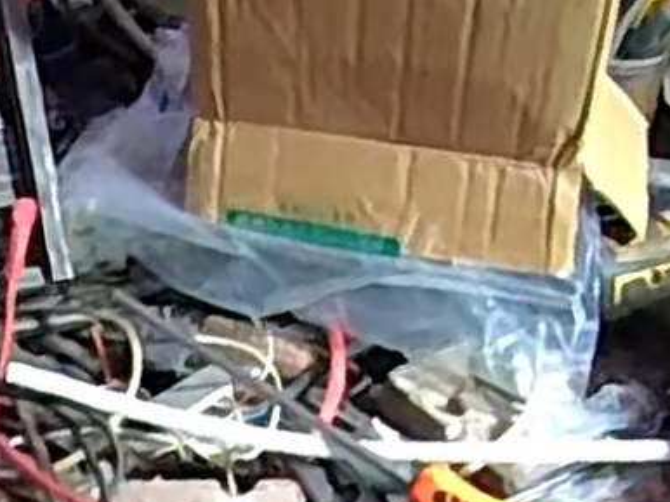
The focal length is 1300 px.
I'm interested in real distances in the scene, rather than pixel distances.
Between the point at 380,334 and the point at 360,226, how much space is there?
0.223 ft

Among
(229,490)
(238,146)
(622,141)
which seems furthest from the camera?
(622,141)

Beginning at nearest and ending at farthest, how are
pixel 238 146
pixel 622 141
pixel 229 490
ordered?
pixel 229 490, pixel 238 146, pixel 622 141

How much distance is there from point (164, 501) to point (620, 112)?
0.300 metres

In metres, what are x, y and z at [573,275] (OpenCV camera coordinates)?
(0.105, 0.010, 0.573)

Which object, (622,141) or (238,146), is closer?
(238,146)

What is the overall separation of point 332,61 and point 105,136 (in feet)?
0.445

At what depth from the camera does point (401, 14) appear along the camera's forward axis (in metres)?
0.517

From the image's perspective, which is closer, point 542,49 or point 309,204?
point 542,49

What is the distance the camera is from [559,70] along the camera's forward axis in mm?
526

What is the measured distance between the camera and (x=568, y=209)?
1.846 ft

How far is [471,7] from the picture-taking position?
509mm

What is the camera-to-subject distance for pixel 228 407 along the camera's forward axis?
1.796 feet

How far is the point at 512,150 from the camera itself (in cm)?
55.7

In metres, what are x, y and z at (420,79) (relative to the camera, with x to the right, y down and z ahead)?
(0.036, -0.071, 0.536)

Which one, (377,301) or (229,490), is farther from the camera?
(377,301)

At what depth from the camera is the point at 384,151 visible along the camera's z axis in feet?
1.852

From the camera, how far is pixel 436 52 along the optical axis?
1.725ft

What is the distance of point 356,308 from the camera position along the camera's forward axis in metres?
0.636

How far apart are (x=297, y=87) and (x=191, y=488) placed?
0.558 feet

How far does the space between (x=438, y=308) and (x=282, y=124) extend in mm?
108

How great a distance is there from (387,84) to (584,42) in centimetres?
8.2

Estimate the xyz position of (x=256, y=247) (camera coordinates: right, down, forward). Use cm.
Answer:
(-3.4, -0.2, 55.8)
